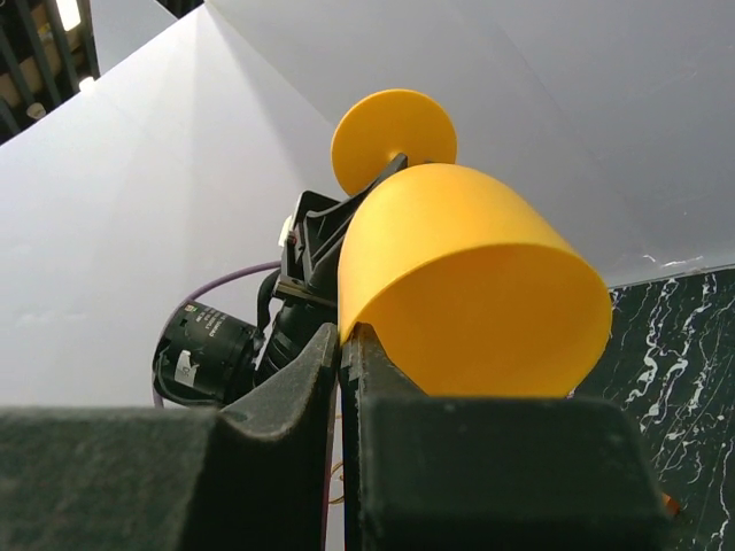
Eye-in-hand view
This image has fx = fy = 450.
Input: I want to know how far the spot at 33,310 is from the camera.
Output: 70.4 cm
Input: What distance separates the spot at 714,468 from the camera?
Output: 48.6 cm
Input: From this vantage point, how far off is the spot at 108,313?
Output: 74.6 cm
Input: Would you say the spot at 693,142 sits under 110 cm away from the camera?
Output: yep
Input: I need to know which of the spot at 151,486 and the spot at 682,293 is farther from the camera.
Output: the spot at 682,293
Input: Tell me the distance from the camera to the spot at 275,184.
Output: 90.3 cm
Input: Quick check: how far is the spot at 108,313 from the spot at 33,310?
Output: 10.4 cm
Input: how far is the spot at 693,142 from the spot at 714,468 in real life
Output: 40.8 cm
